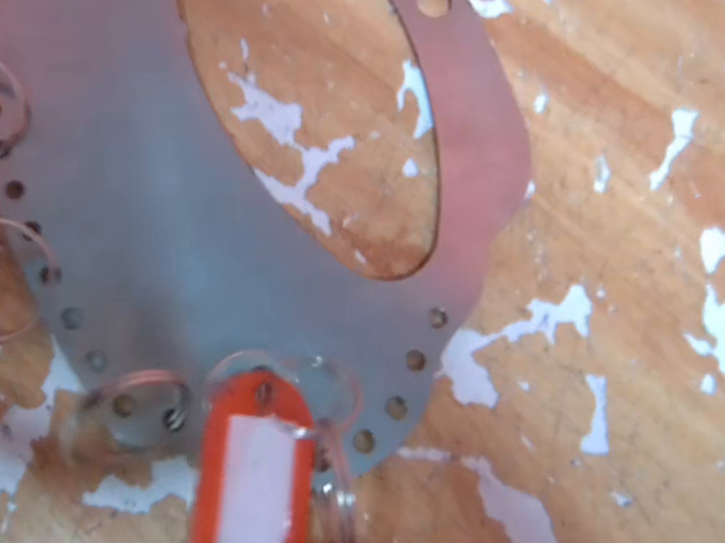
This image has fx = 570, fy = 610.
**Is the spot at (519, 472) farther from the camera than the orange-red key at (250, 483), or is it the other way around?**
The spot at (519, 472).

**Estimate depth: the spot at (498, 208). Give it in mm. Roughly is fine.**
138 millimeters.

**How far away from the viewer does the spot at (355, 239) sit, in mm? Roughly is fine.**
128 millimeters.

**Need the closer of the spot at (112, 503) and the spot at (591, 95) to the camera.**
The spot at (112, 503).

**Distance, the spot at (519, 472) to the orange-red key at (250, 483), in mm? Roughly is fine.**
55 millimeters.

